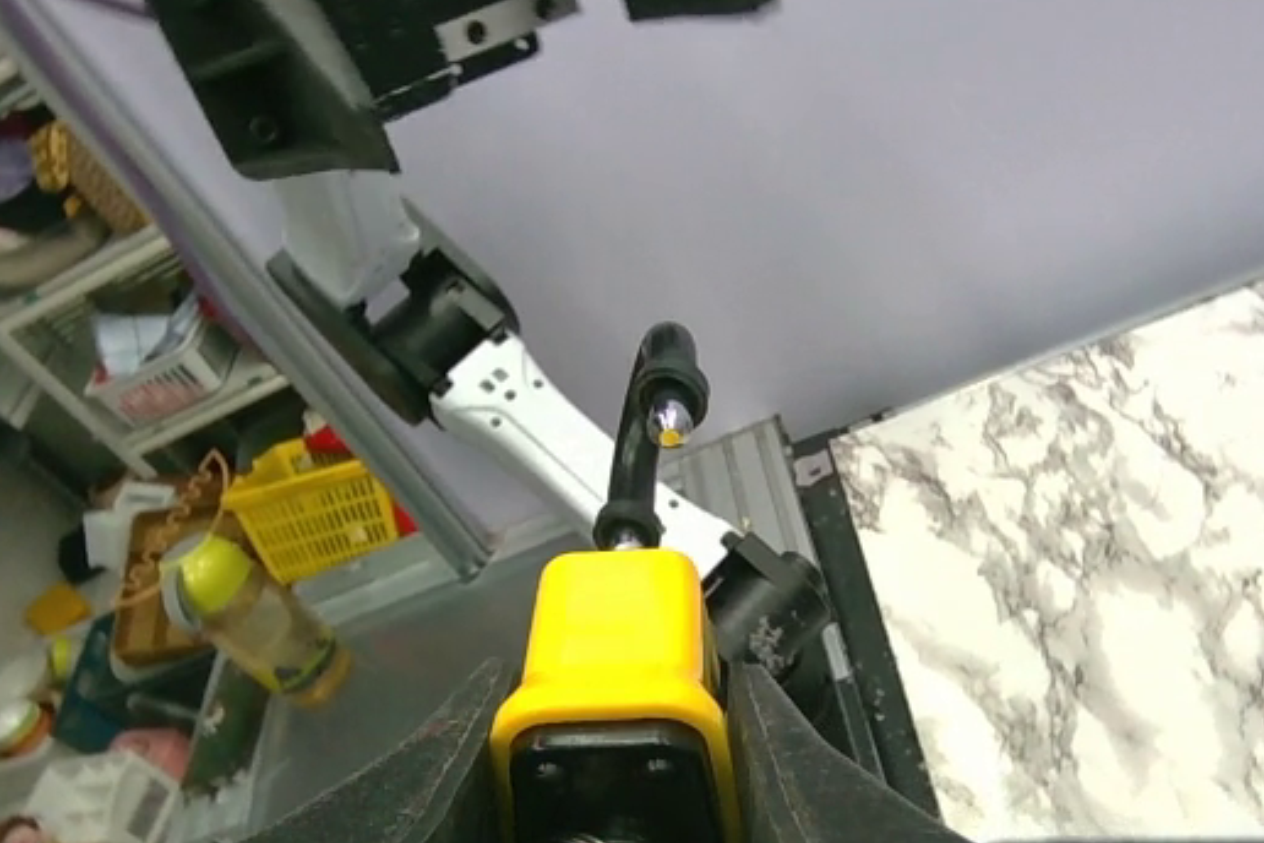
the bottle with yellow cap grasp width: 6.6 centimeters
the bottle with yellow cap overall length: 17.8 centimeters
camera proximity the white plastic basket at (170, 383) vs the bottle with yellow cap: The bottle with yellow cap
